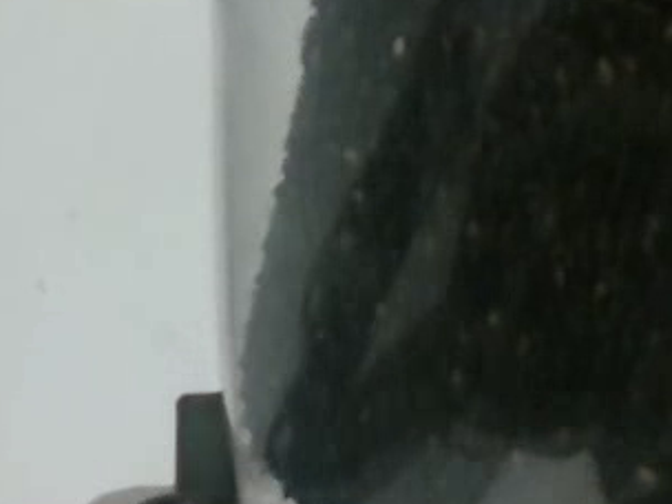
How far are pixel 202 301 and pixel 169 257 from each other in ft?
0.07

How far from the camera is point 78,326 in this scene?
45.2 cm

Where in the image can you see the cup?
(531,129)

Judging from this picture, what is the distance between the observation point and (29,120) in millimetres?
481

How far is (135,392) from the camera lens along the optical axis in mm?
429

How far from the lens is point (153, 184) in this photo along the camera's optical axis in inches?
16.90

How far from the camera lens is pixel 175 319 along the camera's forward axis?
41.8 centimetres

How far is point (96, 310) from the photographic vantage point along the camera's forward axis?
44.6cm

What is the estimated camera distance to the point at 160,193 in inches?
16.79

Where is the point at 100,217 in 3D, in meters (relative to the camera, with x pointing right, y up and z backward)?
(-0.080, 0.012, -0.447)

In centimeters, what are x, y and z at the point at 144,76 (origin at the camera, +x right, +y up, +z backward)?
(-6.3, 5.8, -43.6)

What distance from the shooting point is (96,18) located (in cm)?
45.6

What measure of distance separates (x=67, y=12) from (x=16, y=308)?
0.358ft

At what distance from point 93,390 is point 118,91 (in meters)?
0.10
